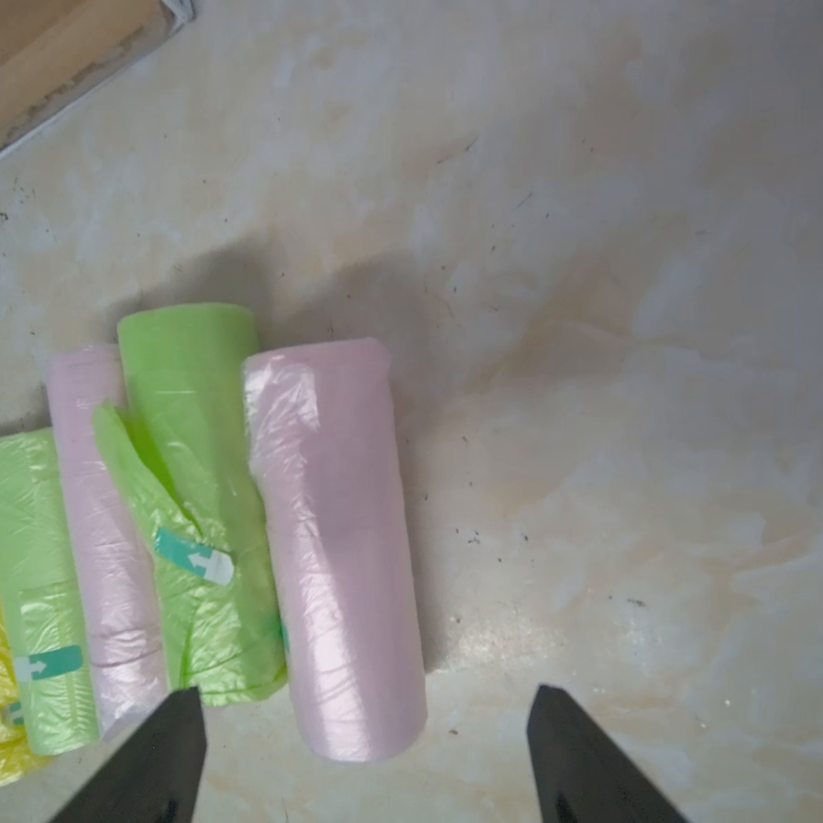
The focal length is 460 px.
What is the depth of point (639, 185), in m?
0.143
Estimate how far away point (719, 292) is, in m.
0.140
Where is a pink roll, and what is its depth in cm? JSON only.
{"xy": [326, 475], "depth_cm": 14.3}
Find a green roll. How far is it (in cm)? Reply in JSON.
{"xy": [171, 447], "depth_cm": 15.7}
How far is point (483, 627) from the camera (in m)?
0.176
